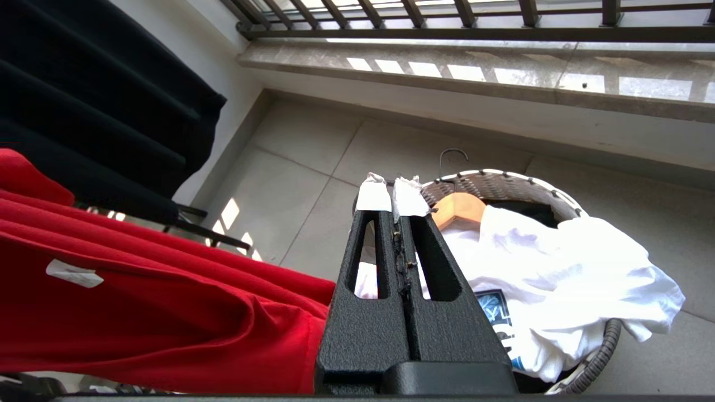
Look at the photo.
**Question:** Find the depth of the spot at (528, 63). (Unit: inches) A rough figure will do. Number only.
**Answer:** 27

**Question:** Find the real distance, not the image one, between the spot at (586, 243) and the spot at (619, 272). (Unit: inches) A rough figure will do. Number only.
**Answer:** 2

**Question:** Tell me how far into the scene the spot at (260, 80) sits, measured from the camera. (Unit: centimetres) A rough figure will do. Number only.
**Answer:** 153

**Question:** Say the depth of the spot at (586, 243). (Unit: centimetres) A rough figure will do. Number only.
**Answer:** 44

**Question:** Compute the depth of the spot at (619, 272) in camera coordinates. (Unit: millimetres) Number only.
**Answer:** 404

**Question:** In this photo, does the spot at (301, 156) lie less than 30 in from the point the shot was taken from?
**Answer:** No.

